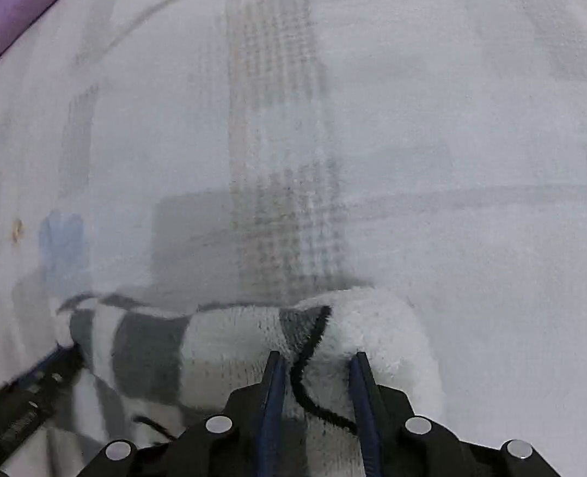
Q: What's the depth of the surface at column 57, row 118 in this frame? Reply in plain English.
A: The depth of the surface at column 57, row 118 is 0.370 metres.
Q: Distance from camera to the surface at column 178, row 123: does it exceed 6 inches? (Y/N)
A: Y
